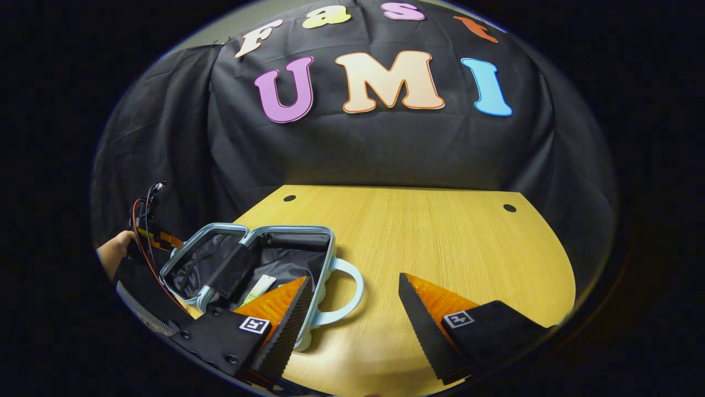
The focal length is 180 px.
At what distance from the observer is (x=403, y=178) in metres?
0.680

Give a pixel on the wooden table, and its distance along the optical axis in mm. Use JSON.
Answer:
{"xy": [435, 242], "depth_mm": 416}

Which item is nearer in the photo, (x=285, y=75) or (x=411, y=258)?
(x=411, y=258)

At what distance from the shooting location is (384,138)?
1.991ft

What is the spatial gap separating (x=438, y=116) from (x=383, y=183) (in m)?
0.376

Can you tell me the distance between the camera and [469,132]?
1.670ft

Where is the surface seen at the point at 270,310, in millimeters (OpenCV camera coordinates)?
(-52, 77, 83)

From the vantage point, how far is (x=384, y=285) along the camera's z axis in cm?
32.3

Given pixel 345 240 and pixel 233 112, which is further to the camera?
pixel 233 112

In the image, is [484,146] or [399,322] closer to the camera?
[399,322]

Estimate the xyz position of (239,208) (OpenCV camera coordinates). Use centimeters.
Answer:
(-71.0, 3.5, 94.7)

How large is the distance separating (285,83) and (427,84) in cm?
55.9

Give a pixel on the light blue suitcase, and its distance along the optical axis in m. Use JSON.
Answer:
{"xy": [250, 262], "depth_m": 0.352}

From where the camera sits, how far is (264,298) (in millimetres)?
98

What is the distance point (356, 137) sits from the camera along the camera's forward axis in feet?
2.050

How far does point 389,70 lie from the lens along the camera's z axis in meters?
0.460

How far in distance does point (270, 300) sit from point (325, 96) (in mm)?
704

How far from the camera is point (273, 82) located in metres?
0.533

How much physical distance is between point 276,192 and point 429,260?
0.747 m
